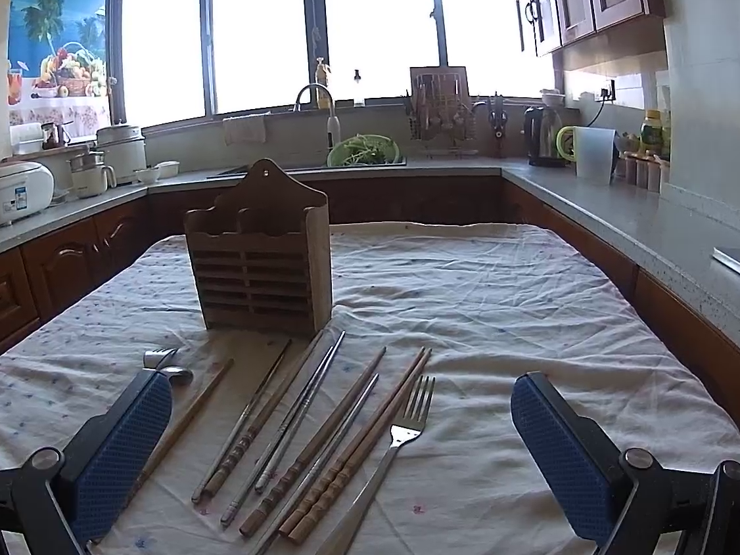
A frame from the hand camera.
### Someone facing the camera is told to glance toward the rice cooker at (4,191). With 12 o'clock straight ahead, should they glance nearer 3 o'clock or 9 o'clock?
3 o'clock

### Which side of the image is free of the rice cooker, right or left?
right

